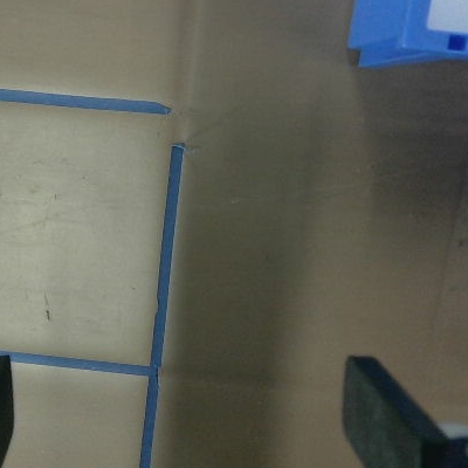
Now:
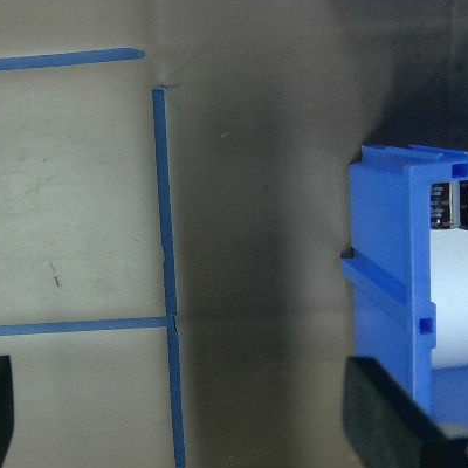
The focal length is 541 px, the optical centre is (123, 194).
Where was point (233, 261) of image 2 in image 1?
[224, 324]
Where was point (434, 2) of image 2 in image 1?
[460, 108]
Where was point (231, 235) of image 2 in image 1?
[226, 299]
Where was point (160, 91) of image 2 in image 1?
[180, 149]
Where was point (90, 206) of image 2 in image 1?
[93, 248]
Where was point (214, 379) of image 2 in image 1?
[187, 435]
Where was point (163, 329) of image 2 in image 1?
[144, 378]
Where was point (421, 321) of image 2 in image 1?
hidden
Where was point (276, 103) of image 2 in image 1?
[291, 179]
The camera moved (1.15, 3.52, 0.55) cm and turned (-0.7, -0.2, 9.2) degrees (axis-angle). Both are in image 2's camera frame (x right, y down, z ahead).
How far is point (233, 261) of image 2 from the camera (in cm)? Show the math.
Match in image 1: (224, 324)
Lens distortion: small
With the camera's turn undone = (224, 324) rotated by (0.7, 0.2, -9.2) degrees = (245, 299)
Disparity in y = 299 - 261 = 38 px
Pixels from centre = 299 - 194 = 105 px
Depth = (focal length * move down - pixels from centre * move ahead) / disparity = (541 * 3.52 - 105 * 0.55) / 38 = (1904.32 - 57.75) / 38 = 1846.57 / 38 = 48.6 cm
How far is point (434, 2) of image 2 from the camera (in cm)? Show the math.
Match in image 1: (460, 108)
Lens distortion: small
With the camera's turn undone = (460, 108) rotated by (0.7, 0.2, -9.2) degrees = (445, 48)
Disparity in y = 48 - 2 = 46 px
Pixels from centre = 48 - 194 = -146 px
Depth = (focal length * move down - pixels from centre * move ahead) / disparity = (541 * 3.52 - (-146) * 0.55) / 46 = (1904.32 - (-80.3)) / 46 = 1984.62 / 46 = 43.1 cm
